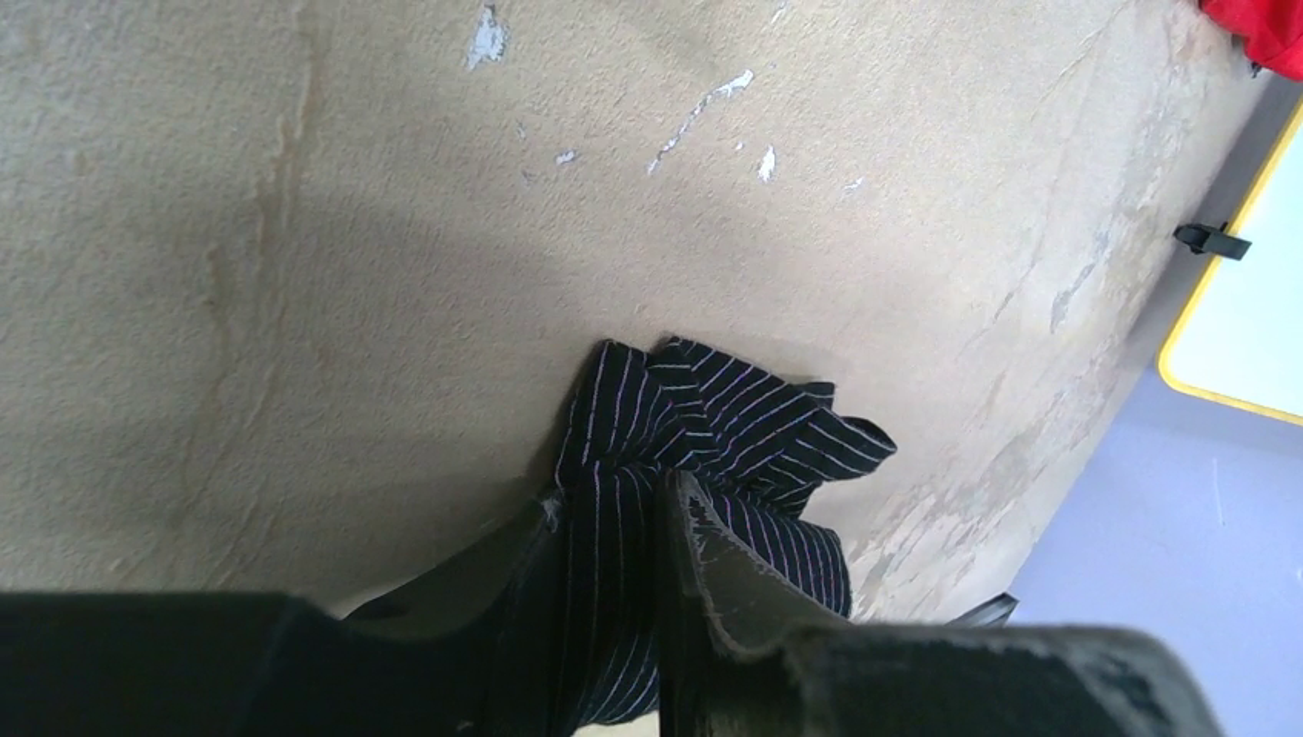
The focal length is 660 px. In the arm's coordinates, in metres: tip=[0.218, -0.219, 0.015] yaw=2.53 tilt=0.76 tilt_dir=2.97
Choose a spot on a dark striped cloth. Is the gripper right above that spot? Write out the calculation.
Dark striped cloth: at (681, 407)
Where the gripper would land: (626, 486)
Offset right in the picture ~ 0.018 m
Offset up in the picture ~ 0.013 m
Picture right, in the arm's axes = (cos(yaw), sin(yaw)) = (cos(2.53), sin(2.53)) = (-0.819, 0.574)
Picture up, in the arm's axes = (-sin(yaw), cos(yaw)) = (-0.574, -0.819)
Move = offset right * picture right + offset up * picture up = 0.018 * (-0.819, 0.574) + 0.013 * (-0.574, -0.819) = (-0.022, 0.000) m
New position = tip + move = (0.218, -0.219) + (-0.022, 0.000) = (0.196, -0.219) m
Length of the move = sqrt((-0.022)**2 + 0.000**2) = 0.022 m
Lined up (within 0.02 m)? 0.022 >= 0.02, so no
